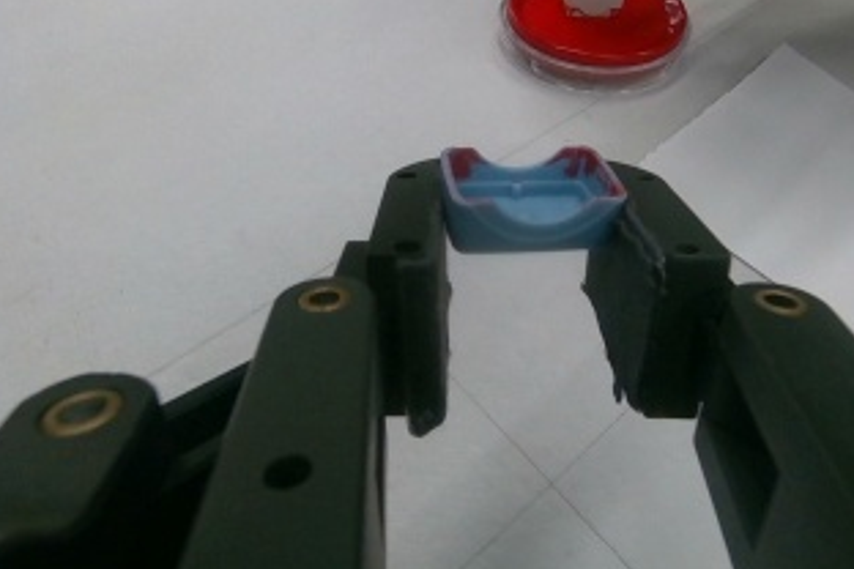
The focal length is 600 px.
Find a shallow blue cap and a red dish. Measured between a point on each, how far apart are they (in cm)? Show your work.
Shallow blue cap: pixel (529, 198), depth ≈ 10.4 cm
Red dish: pixel (598, 25), depth ≈ 24.7 cm
Offset in the image plane ≈ 9.8 cm
Depth offset = 24.7 − 10.4 = 14.3 cm
Distance = √(offset in the image plane² + depth offset²) = √(9.8² + 14.3²) = 17.3 cm
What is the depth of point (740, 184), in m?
0.210
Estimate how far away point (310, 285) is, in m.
0.082
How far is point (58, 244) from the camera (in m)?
0.186
